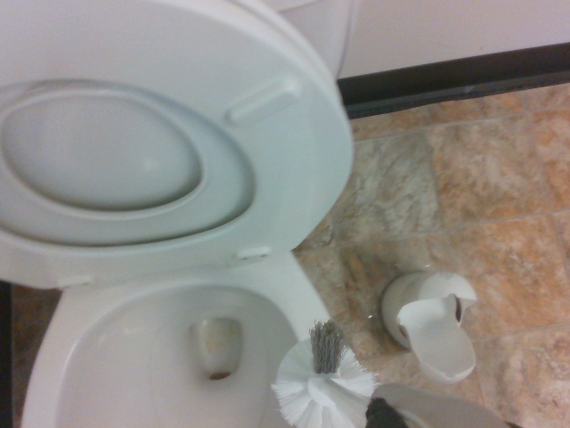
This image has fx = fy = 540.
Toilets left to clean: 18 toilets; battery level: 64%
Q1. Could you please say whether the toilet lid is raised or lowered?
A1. The toilet lid is raised.

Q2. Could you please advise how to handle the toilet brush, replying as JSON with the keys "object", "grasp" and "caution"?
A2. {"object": "toilet brush", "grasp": "hold it firmly by the handle, away from the bristles", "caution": "let it drip over the toilet before moving it, and avoid touching clean surfaces with the bristles"}

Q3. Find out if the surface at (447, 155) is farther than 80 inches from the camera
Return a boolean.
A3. False

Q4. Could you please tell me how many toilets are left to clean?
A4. There are 18 toilets left to clean.

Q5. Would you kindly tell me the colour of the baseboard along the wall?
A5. Black

